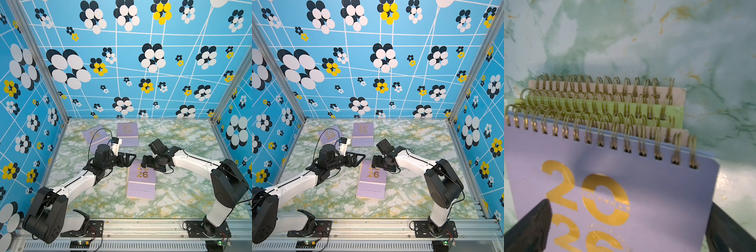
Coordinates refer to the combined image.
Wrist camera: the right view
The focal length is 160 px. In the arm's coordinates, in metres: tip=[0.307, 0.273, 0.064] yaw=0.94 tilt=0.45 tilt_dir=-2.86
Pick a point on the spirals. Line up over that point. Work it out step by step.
Spirals: pixel (600, 136)
Going straight down, the gripper lands at: (623, 205)
Error right in the image: about -0.014 m
Error up in the image: about 0.041 m
Image right, in the arm's axes = (cos(yaw), sin(yaw)) = (cos(0.94), sin(0.94)) = (0.590, 0.808)
Image up, in the arm's axes = (-sin(yaw), cos(yaw)) = (-0.808, 0.590)
Move = error right * image right + error up * image up = -0.014 * (0.590, 0.808) + 0.041 * (-0.808, 0.590) = (-0.041, 0.013) m
Target = tip + move = (0.307, 0.273) + (-0.041, 0.013) = (0.266, 0.286) m
Distance to move = sqrt((-0.041)^2 + 0.013^2) = 0.043 m
Lined up to begin with (within 0.02 m)? 0.043 >= 0.02, so no
